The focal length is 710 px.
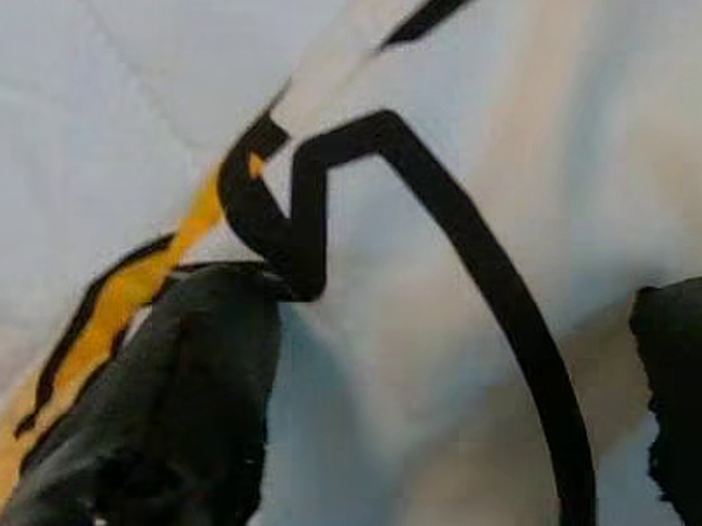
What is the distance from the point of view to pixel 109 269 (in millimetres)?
130

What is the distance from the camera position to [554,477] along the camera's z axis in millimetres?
106

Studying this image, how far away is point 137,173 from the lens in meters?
0.13

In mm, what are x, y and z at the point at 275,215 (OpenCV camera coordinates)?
(-12, -7, 111)

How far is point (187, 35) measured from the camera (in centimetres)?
12.8

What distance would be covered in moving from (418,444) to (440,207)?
35 millimetres

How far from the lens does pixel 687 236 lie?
9.6 centimetres

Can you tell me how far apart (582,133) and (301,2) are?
0.181ft

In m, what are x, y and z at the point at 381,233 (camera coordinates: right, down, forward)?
(0.004, -0.004, 0.104)

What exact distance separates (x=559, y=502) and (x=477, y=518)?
0.01m

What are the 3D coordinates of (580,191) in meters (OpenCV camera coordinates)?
(0.032, -0.010, 0.097)

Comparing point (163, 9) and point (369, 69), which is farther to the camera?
point (163, 9)

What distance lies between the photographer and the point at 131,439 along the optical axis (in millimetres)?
67

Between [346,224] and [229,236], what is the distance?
2.1 cm

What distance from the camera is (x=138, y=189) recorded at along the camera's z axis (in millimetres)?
127

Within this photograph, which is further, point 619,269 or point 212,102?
point 212,102

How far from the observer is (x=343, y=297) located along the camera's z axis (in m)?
0.11

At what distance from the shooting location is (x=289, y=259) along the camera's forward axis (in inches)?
4.35

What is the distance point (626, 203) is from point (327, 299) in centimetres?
4.5
